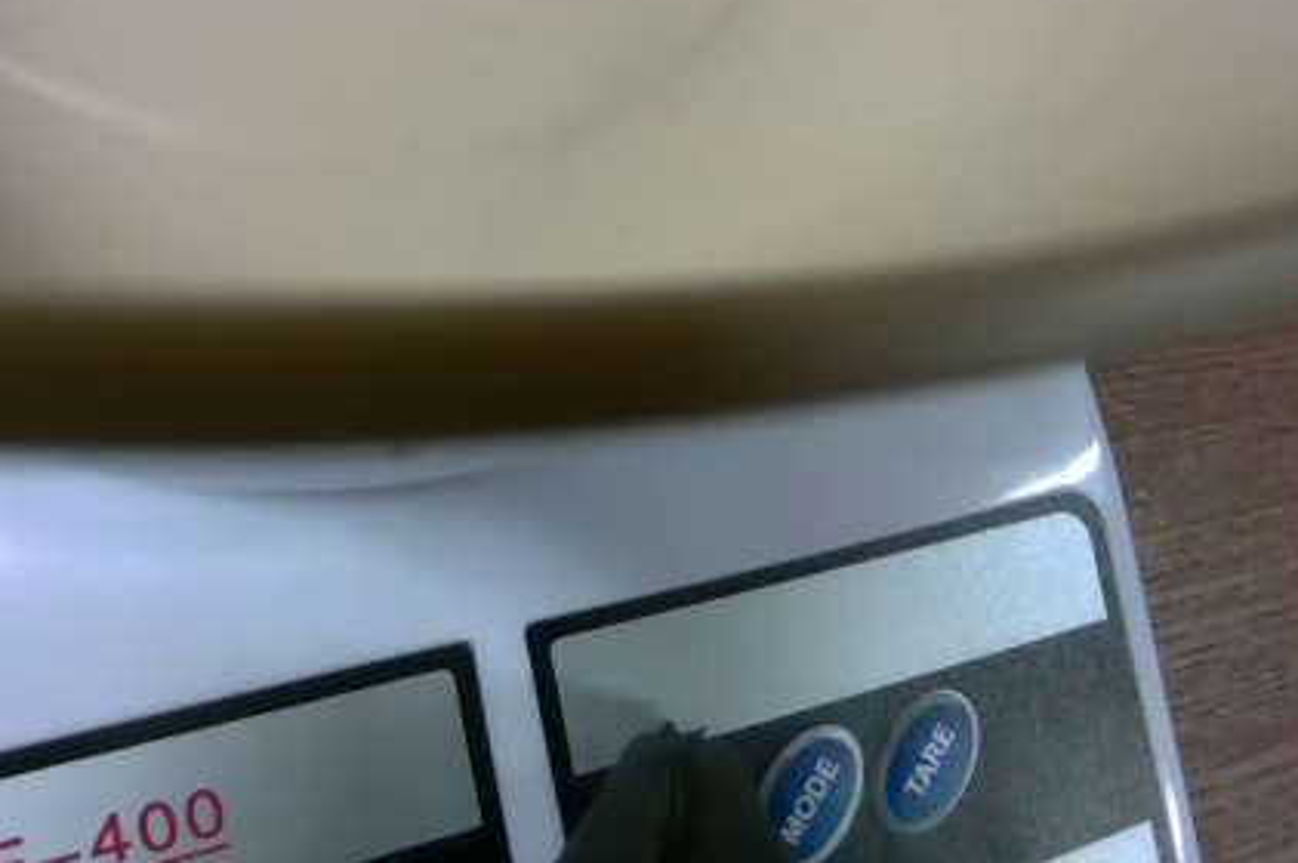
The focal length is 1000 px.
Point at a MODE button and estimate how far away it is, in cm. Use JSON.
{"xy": [806, 787], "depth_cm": 10.2}
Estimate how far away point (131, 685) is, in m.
0.08
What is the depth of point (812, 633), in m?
0.10
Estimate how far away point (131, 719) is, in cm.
8.3
